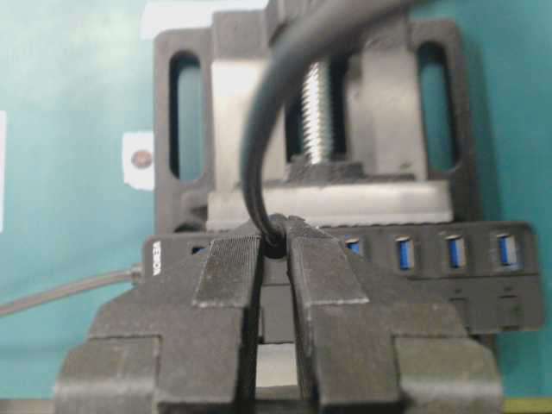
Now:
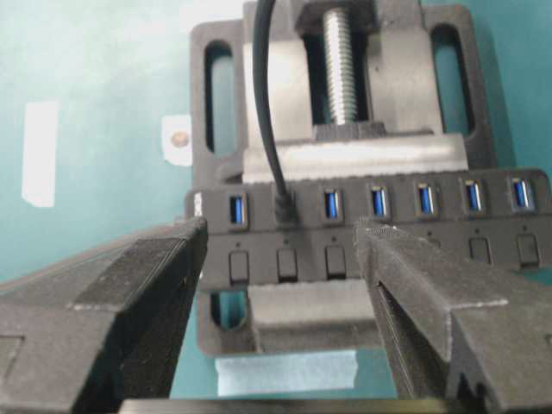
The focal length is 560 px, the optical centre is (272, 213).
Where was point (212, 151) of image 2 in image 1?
[177, 176]
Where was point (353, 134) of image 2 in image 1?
[328, 177]
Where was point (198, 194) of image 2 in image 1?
[157, 243]
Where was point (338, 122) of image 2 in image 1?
[313, 160]
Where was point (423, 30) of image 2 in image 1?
[409, 52]
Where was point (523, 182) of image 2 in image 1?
[509, 238]
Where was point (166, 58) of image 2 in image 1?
[127, 67]
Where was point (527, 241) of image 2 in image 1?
[509, 303]
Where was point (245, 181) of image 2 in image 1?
[209, 228]
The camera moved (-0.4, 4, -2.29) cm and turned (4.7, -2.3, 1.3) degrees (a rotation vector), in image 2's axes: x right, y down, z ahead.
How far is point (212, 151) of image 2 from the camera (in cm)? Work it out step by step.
In image 1: (177, 176)
Lens distortion: small
With the camera's turn undone = (177, 176) rotated by (-4.7, 2.3, -1.3) degrees = (200, 224)
Parallax in y = 224 − 151 = 73 px
Pixels from centre = 224 − 213 = 11 px
Depth = (focal length × move down − pixels from centre × move ahead) / parallax = (560 × 4 − 11 × (-2.29)) / 73 = (2240 − (-25.19)) / 73 = 2265.19 / 73 = 31.0 cm
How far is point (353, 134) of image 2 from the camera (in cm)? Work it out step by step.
In image 1: (328, 177)
Lens distortion: small
With the camera's turn undone = (328, 177) rotated by (-4.7, 2.3, -1.3) degrees = (350, 221)
Parallax in y = 221 − 134 = 87 px
Pixels from centre = 221 − 213 = 8 px
Depth = (focal length × move down − pixels from centre × move ahead) / parallax = (560 × 4 − 8 × (-2.29)) / 87 = (2240 − (-18.32)) / 87 = 2258.32 / 87 = 26.0 cm
